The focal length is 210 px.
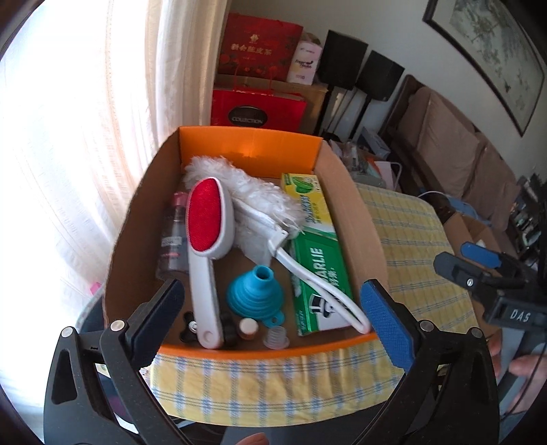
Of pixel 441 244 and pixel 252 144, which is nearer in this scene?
pixel 252 144

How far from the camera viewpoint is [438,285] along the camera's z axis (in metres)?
0.303

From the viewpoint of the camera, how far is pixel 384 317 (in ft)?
0.247

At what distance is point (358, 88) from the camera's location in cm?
86.5

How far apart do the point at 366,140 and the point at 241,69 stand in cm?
81.0

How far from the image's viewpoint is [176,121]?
27.1cm

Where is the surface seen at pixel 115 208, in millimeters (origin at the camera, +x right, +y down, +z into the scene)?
(-310, -24, 336)

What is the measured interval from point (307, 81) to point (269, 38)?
0.716 ft

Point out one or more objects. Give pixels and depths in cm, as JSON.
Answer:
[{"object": "cardboard box", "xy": [130, 239], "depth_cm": 17.3}]

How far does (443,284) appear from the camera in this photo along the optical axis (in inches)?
12.08

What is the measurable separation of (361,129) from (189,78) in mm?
1054

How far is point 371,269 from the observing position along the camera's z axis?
0.686 ft

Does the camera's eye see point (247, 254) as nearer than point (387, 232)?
Yes

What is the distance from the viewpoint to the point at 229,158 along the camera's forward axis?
33.2 centimetres

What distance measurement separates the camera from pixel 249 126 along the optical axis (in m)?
0.596

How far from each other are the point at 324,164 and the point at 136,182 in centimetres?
33.1

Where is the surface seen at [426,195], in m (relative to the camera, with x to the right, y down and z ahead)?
(0.573, -0.092, 0.622)
